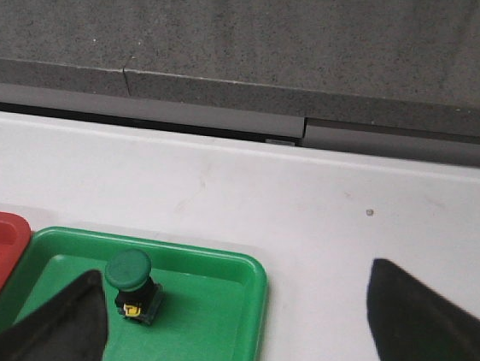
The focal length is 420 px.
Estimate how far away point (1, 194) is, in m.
0.514
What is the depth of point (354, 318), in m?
0.402
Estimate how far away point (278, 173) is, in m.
0.525
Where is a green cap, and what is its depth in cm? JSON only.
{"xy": [129, 268], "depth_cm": 35.3}
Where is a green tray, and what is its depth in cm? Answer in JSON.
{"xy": [197, 349], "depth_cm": 38.4}
